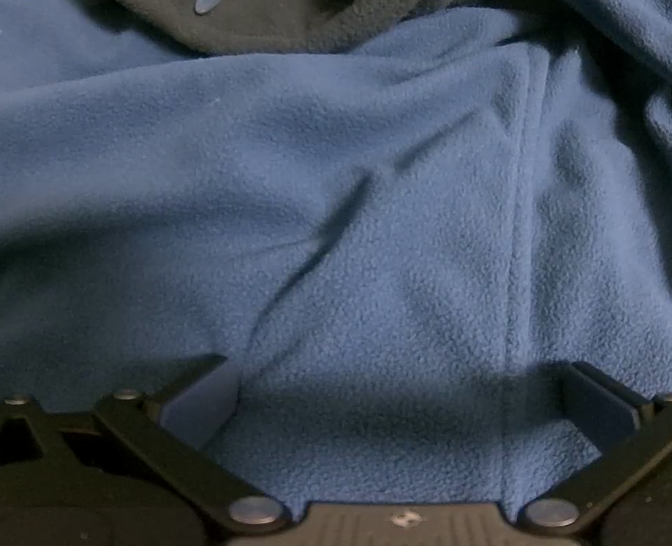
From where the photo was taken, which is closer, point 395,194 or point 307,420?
point 307,420

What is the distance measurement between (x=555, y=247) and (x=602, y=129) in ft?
0.21

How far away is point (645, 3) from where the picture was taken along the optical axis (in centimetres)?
15.2

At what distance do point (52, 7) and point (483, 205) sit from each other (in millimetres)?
203

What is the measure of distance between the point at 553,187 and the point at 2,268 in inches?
7.04

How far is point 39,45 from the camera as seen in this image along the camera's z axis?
0.17 meters

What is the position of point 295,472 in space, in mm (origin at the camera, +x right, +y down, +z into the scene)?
(-10, 45, 107)

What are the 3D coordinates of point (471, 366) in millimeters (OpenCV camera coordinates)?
(34, 24, 124)

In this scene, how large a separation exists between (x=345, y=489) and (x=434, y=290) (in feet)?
0.19

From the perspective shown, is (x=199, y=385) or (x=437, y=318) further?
(x=437, y=318)

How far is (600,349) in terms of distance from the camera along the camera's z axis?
0.407ft

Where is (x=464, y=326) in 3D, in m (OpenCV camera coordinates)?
(0.033, 0.014, 0.128)

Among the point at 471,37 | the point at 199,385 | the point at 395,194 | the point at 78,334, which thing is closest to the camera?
the point at 199,385

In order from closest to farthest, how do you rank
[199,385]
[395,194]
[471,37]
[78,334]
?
[199,385]
[78,334]
[395,194]
[471,37]

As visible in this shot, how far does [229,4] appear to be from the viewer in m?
0.18

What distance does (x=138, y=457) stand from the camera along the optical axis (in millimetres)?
72

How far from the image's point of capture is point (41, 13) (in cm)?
17.6

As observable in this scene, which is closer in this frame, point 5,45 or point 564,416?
point 564,416

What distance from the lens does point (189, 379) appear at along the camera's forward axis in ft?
0.34

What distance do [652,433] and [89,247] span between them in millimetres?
148

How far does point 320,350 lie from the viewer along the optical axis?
0.422ft

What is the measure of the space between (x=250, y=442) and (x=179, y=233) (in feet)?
0.21

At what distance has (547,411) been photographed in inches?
4.67
